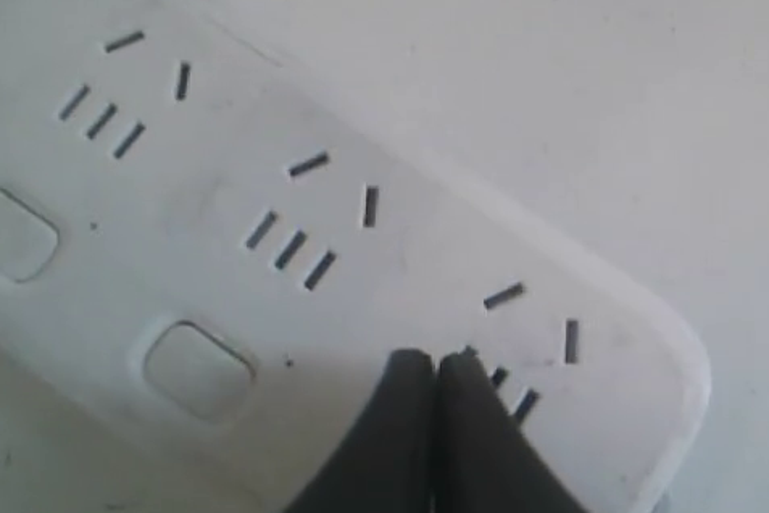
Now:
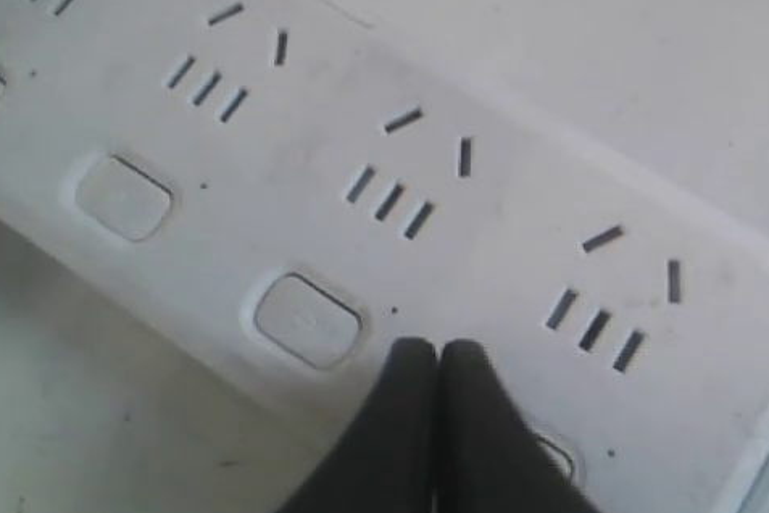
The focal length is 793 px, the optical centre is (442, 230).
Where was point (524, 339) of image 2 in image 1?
hidden
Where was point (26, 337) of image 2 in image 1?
out of view
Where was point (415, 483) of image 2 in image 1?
on the gripper
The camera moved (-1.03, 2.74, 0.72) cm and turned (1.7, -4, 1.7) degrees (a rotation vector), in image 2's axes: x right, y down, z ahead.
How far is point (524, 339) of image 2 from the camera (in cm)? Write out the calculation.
Match in image 1: hidden, so can't triangulate
Depth ≈ 12.2 cm
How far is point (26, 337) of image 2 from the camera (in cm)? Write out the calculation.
Match in image 1: out of view, so can't triangulate
Depth ≈ 15.7 cm
